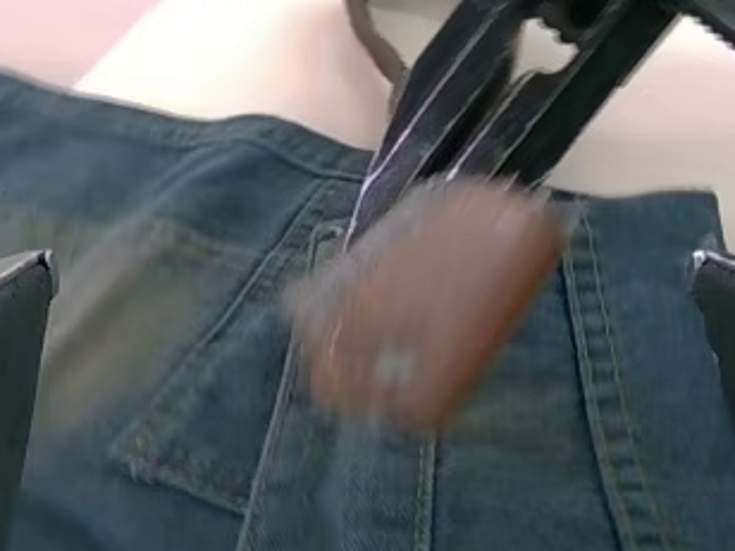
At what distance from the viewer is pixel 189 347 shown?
0.908 ft

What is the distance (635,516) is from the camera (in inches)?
8.51

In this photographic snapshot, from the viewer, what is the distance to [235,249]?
0.31 metres

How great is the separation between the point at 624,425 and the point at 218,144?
0.19 m

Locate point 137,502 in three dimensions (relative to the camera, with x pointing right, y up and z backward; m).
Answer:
(-0.058, -0.056, -0.233)

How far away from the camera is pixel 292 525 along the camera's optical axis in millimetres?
212

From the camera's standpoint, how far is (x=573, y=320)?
0.879 ft

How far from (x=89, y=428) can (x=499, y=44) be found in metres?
0.15

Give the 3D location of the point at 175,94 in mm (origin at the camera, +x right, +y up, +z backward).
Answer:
(-85, 80, -405)

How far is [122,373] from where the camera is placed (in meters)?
0.27

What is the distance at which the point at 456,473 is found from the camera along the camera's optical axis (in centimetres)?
22.4

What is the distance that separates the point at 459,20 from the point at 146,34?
0.28 m

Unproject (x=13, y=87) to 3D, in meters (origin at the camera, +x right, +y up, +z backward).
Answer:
(-0.154, 0.082, -0.394)

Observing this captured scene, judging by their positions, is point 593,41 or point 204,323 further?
point 204,323

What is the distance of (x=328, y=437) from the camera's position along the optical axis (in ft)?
0.77

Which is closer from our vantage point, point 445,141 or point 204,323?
point 445,141

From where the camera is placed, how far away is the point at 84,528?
0.743ft

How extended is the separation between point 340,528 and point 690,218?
158mm

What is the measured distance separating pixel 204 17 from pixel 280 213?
0.18m

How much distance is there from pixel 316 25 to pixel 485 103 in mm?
260
